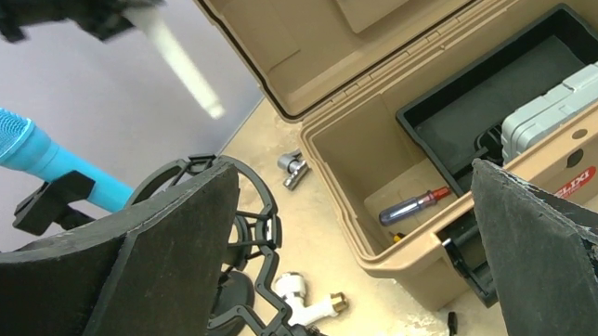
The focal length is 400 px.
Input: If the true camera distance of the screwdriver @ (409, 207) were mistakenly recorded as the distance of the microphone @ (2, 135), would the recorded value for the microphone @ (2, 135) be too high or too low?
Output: Too high
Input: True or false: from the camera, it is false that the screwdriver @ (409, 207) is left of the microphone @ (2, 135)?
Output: True
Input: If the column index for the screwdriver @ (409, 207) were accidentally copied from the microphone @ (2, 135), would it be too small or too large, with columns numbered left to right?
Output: Too small
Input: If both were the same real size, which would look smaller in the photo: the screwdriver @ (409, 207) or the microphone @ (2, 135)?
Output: The screwdriver
